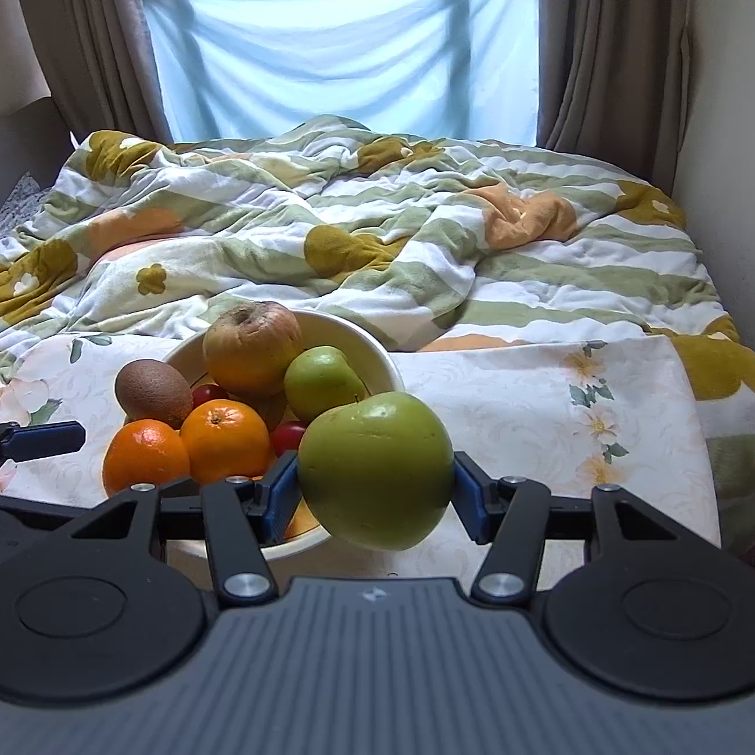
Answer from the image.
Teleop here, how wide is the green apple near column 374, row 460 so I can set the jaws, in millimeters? about 45 mm
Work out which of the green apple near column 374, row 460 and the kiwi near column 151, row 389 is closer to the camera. the green apple
